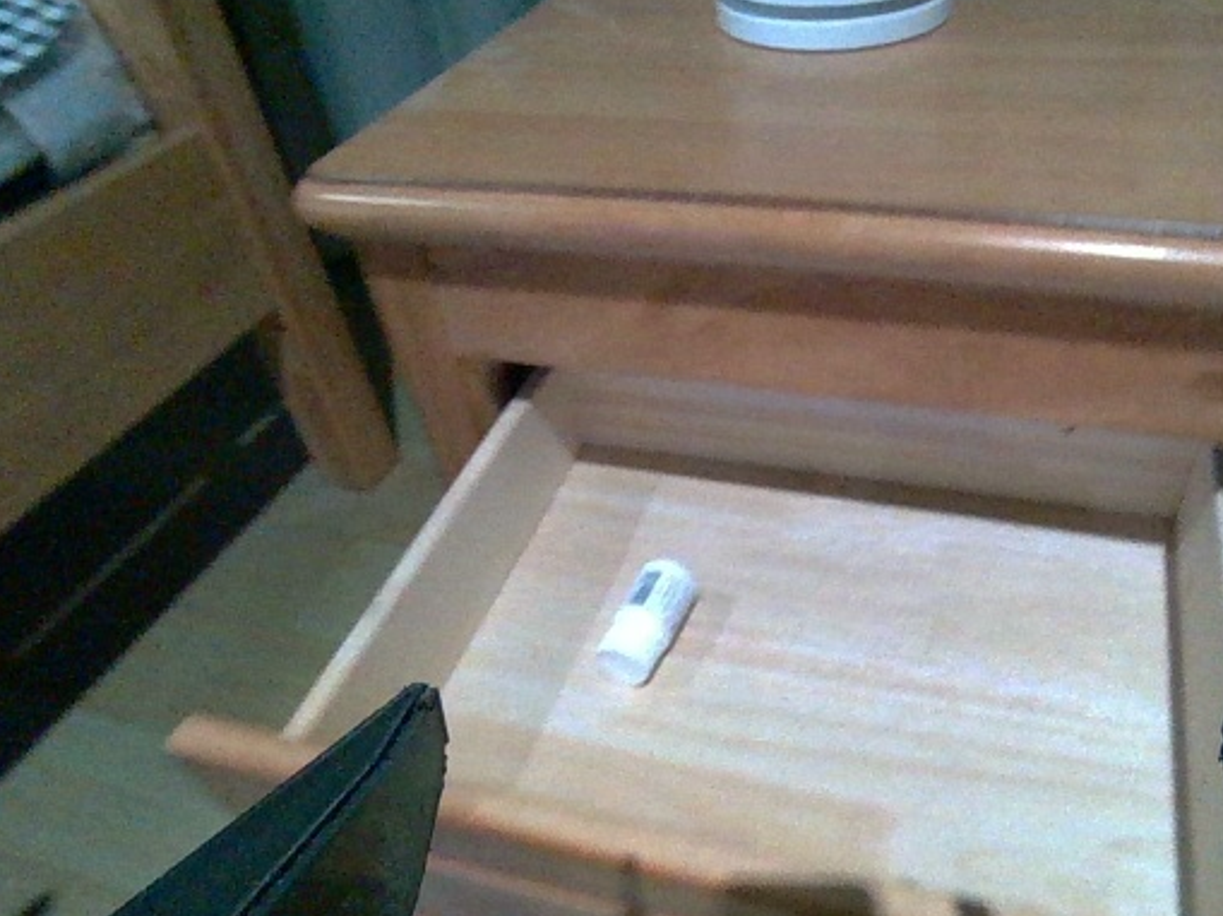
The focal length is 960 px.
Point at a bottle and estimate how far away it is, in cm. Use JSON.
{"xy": [647, 621], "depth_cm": 44.5}
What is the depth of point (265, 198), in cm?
78.2
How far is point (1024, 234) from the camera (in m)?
0.33
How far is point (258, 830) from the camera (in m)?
0.08
